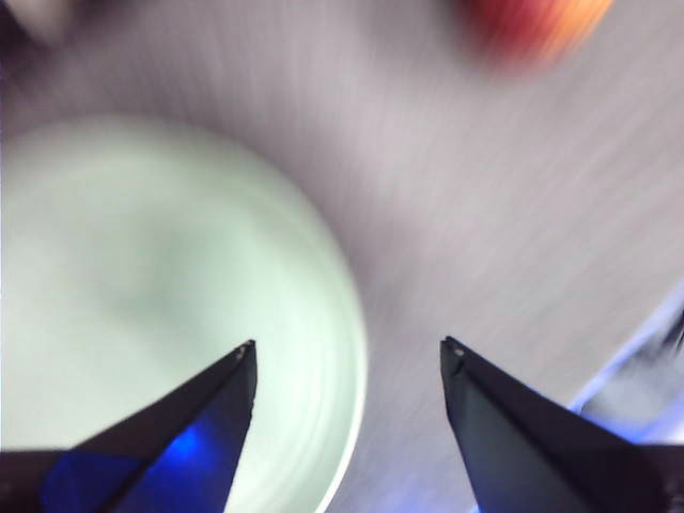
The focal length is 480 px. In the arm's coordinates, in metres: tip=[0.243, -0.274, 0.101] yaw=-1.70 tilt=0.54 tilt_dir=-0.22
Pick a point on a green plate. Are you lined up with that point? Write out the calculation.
Green plate: pixel (157, 248)
Going straight down, the gripper lands at: (340, 351)
Gap right in the picture ≈ -0.085 m
Gap up in the picture ≈ 0.048 m
Picture right, in the arm's axes = (cos(yaw), sin(yaw)) = (cos(-1.70), sin(-1.70)) = (-0.129, -0.992)
Picture up, in the arm's axes = (-sin(yaw), cos(yaw)) = (0.992, -0.129)
Move = gap right × picture right + gap up × picture up = -0.085 × (-0.129, -0.992) + 0.048 × (0.992, -0.129) = (0.059, 0.078) m
New position = tip + move = (0.243, -0.274) + (0.059, 0.078) = (0.302, -0.196) m
Distance to move = √(0.059² + 0.078²) = 0.098 m
Lined up (within 0.02 m)? 0.098 ≥ 0.02, so no
